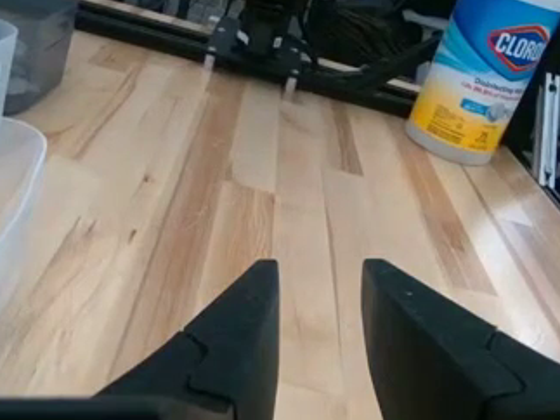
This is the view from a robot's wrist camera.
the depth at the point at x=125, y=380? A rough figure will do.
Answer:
6 cm.
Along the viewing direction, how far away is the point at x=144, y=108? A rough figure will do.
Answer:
54 cm.
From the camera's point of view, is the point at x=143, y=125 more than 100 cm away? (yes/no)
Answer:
No.
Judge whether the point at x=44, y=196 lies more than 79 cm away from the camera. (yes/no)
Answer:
No.
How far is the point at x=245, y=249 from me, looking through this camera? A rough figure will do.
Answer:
39 cm.
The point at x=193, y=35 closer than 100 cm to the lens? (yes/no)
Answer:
Yes.
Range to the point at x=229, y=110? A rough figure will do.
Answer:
60 cm.
